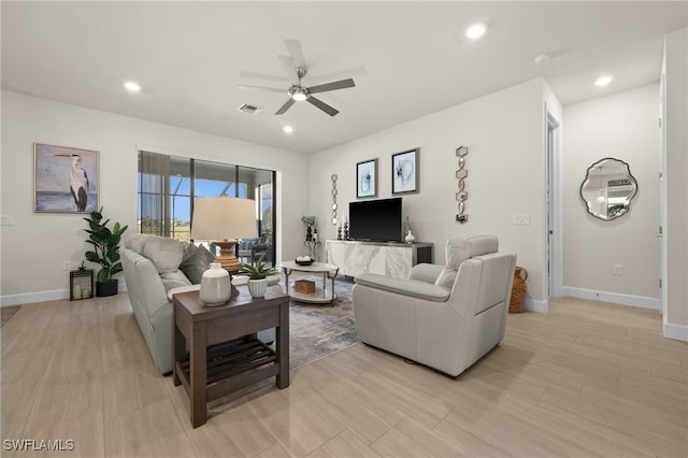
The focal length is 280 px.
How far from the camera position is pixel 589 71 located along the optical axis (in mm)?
3166

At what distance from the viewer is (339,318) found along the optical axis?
10.1 ft

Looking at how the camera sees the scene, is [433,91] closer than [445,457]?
No

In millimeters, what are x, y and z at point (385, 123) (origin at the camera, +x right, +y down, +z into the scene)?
(701, -1792, 4754)

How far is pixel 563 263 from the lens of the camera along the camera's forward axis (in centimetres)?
405

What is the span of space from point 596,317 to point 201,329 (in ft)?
12.9

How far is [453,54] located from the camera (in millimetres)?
2809

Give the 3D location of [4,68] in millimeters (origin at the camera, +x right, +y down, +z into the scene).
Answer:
(-3717, -1761, 3078)

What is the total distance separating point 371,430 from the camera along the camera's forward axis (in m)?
1.42

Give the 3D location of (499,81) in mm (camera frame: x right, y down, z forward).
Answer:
(1857, -1767, 3357)

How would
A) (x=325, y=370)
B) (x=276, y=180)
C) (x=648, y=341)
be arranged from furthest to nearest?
(x=276, y=180)
(x=648, y=341)
(x=325, y=370)

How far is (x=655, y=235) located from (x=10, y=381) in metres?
6.24

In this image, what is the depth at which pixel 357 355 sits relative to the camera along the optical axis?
2.24 meters

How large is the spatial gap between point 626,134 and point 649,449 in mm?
3894

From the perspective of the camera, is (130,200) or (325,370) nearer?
(325,370)

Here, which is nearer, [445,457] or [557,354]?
[445,457]

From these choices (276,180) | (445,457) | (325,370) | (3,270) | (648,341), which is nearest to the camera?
(445,457)

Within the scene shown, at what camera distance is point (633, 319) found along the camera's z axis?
9.95 feet

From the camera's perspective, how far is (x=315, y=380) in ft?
6.17

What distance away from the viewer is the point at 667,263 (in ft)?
8.30

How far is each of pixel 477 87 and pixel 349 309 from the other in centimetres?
318

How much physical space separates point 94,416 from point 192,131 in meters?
4.70

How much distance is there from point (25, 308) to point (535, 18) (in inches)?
248
